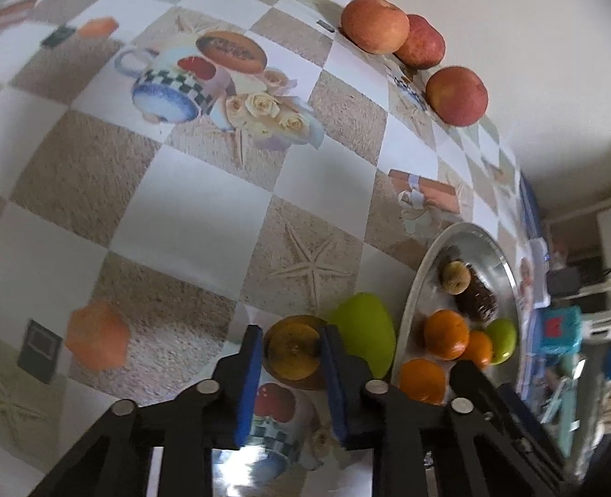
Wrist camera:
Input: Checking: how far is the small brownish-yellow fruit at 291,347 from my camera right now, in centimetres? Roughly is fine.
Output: Maybe 12 cm.
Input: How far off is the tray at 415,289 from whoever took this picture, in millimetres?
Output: 144 mm, roughly.
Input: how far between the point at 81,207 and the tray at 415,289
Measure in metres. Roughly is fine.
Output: That's roughly 0.17 m.
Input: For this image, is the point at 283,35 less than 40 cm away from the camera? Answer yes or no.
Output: yes
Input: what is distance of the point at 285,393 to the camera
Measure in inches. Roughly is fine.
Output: Around 5 in.
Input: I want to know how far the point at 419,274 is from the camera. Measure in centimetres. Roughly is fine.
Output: Somewhere near 15 cm.
